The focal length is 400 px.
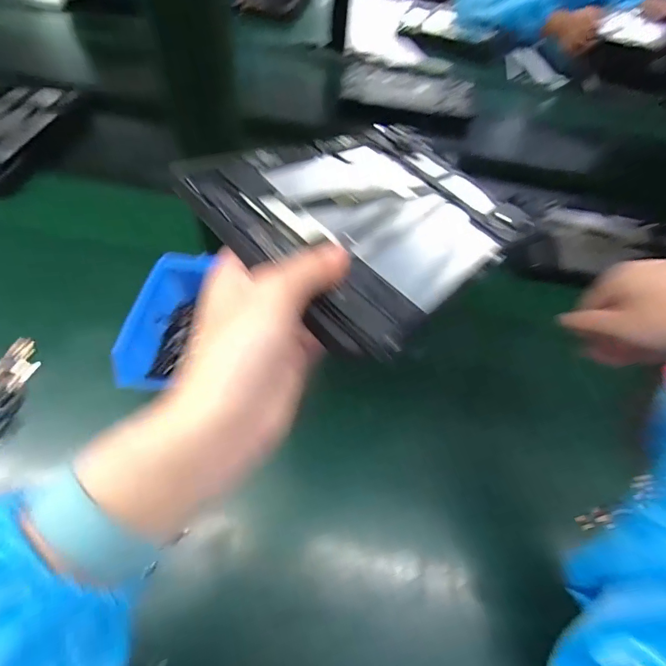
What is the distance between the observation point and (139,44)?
95.2 cm

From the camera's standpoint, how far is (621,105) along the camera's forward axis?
2.607 feet

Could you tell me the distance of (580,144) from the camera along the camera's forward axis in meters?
0.89

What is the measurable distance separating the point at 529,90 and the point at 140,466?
112.7 cm

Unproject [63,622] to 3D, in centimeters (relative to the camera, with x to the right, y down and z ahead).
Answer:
(-9.1, 9.8, 13.5)

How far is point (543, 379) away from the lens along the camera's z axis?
0.40 m

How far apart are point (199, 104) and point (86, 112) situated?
1.531 feet

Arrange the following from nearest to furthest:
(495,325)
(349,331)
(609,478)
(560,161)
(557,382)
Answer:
1. (349,331)
2. (609,478)
3. (557,382)
4. (495,325)
5. (560,161)

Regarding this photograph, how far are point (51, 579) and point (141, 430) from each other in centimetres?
5.4

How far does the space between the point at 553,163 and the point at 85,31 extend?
1.13m

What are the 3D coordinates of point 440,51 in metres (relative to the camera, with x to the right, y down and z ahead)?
(0.239, -0.629, 0.890)

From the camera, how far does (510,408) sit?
426mm

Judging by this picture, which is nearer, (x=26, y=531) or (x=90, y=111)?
(x=26, y=531)

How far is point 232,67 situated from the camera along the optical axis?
3.312ft

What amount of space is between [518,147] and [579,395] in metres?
0.87

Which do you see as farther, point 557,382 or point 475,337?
point 475,337

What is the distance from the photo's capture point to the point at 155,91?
39.86 inches

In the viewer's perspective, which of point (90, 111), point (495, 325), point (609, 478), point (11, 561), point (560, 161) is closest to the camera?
point (11, 561)

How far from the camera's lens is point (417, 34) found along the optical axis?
91.1 centimetres

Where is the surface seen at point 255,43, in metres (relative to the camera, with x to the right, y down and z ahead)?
(-0.189, -0.705, 0.971)

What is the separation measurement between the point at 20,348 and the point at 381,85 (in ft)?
2.36

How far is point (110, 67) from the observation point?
958 millimetres

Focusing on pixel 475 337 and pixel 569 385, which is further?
pixel 475 337
